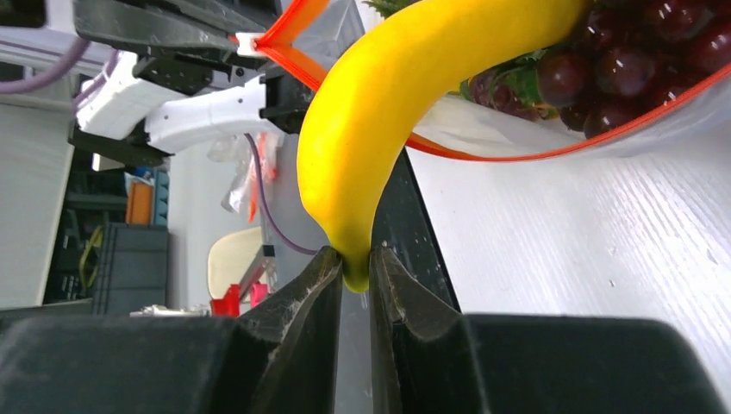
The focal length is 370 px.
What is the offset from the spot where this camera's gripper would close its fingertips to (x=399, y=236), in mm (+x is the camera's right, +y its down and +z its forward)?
(49, 21, 316)

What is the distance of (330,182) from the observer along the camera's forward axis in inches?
4.82

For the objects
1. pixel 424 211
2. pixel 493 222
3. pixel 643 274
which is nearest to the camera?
pixel 643 274

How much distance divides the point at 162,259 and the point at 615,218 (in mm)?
2485

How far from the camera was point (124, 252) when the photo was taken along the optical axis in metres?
2.196

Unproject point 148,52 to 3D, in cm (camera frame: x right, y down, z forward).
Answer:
(-12.2, -8.8, 21.1)

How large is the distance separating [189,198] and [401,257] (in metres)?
2.471

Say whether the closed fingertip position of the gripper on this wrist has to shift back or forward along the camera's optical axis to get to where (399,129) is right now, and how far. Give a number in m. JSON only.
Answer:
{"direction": "back", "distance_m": 0.024}

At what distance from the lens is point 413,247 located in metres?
0.440

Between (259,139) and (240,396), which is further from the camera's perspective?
(259,139)

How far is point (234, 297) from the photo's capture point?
1089 millimetres

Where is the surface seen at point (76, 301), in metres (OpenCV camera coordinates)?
(-1.887, 0.634, 2.422)

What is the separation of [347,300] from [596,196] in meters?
0.390

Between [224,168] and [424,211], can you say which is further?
[224,168]

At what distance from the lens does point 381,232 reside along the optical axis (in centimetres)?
49.9

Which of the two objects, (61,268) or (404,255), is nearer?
(404,255)

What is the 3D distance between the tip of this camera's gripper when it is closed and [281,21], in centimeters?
10.6

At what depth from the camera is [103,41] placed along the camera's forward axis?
0.206 m

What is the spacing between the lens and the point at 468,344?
32 mm

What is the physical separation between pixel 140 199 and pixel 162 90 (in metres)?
2.694

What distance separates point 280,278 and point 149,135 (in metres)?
0.440

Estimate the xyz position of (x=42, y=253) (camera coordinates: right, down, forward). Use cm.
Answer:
(-219.4, 32.8, 252.0)

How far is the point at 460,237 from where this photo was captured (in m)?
0.380

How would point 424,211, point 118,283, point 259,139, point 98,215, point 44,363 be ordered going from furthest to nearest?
point 98,215
point 118,283
point 259,139
point 424,211
point 44,363

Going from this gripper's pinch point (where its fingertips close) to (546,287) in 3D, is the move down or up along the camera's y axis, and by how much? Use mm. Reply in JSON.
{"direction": "down", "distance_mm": 47}

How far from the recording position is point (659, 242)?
232 mm

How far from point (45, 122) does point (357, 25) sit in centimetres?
352.5
